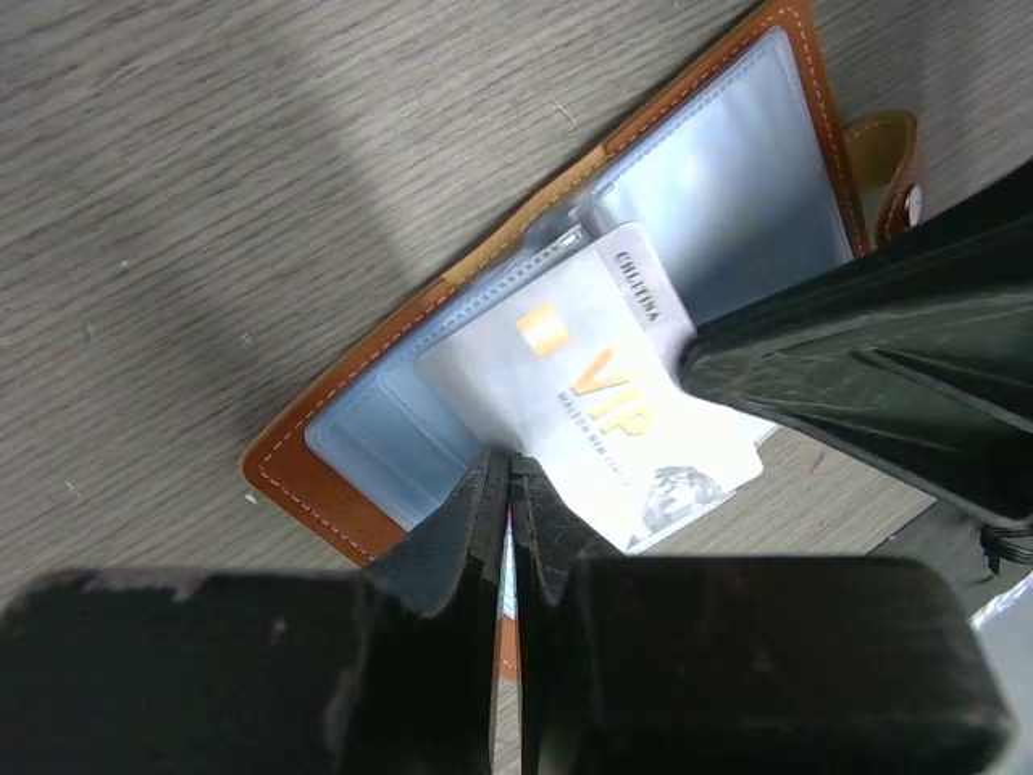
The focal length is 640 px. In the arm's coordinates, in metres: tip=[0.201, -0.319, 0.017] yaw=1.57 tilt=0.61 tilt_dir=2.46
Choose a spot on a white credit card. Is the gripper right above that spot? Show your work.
White credit card: at (557, 378)
Going straight down, the gripper lands at: (490, 452)
Error right in the image ≈ 0.013 m
Error up in the image ≈ 0.021 m
Image right, in the arm's axes = (cos(yaw), sin(yaw)) = (cos(1.57), sin(1.57)) = (0.001, 1.000)
Image up, in the arm's axes = (-sin(yaw), cos(yaw)) = (-1.000, 0.001)
Move = error right × image right + error up × image up = 0.013 × (0.001, 1.000) + 0.021 × (-1.000, 0.001) = (-0.021, 0.013) m
New position = tip + move = (0.201, -0.319) + (-0.021, 0.013) = (0.180, -0.306) m
Length of the move = √((-0.021)² + 0.013²) = 0.025 m
Lined up (within 0.02 m)? 0.025 ≥ 0.02, so no
